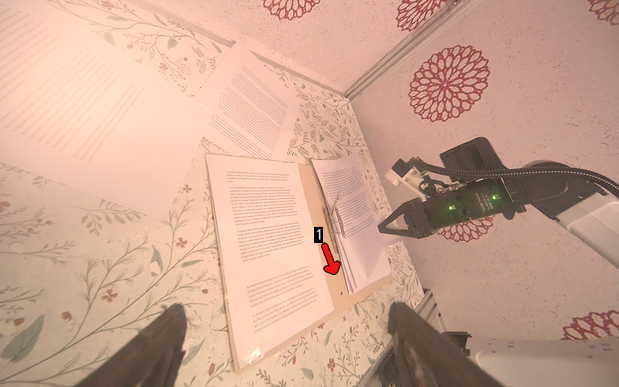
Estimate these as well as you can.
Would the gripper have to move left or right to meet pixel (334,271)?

right

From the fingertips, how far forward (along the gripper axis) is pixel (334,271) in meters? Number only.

0.280

